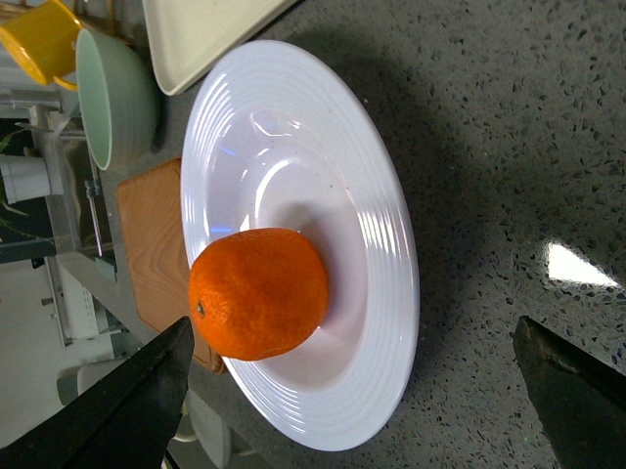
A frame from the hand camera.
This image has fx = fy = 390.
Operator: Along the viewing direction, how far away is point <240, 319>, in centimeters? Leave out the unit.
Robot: 18.3
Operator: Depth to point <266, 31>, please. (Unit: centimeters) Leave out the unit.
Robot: 23.8
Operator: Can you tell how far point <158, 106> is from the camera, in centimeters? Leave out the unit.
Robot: 39.2
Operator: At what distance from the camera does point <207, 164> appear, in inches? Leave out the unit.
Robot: 10.4
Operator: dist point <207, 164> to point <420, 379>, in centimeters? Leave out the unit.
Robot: 18.7
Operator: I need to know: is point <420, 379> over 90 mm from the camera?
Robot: yes
